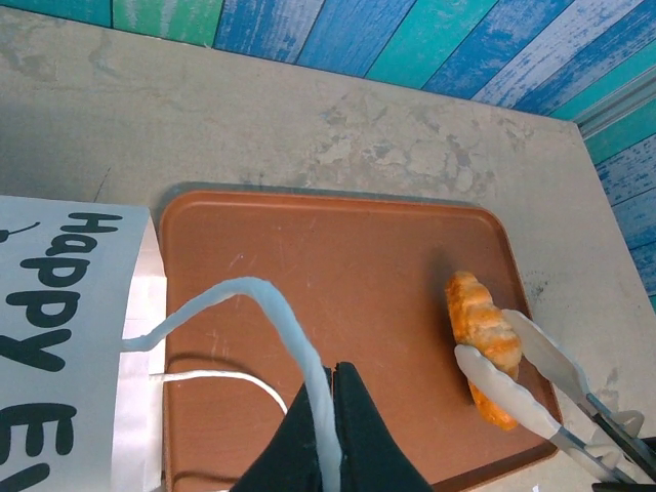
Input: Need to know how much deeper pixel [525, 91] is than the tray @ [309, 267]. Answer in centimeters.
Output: Approximately 25.3 centimetres.
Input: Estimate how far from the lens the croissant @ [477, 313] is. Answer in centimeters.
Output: Roughly 35.1 centimetres.
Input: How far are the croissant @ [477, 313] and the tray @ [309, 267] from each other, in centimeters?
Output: Straight line: 15.3 centimetres.
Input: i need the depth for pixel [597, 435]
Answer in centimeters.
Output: About 30.0 centimetres.
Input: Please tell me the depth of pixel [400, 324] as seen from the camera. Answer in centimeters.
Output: The depth is 37.5 centimetres.
